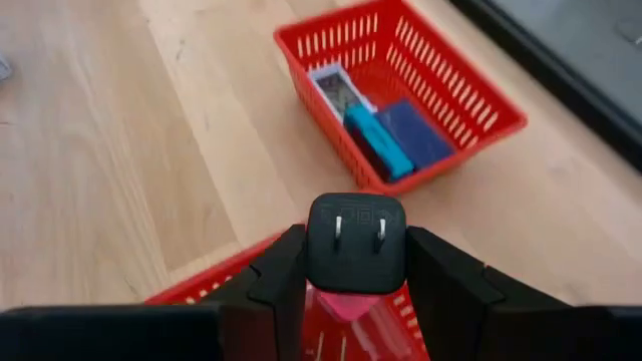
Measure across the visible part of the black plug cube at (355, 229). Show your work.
Physical size ~ 3.2 cm
Edge pixels: (354, 293), (357, 193)
Size in pixels = sqrt((357 - 354)**2 + (293 - 193)**2) = 100 px
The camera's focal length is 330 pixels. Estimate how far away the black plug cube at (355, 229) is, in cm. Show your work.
Distance from the camera = focal length * physical size / size in pixels = 330 * 3.2 / 100 = 10.6 cm
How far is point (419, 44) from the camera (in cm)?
25.6
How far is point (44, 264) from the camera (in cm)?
20.8
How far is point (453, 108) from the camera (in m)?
0.249
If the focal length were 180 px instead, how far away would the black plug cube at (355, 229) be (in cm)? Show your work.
Distance from the camera = focal length * physical size / size in pixels = 180 * 3.2 / 100 = 5.8 cm
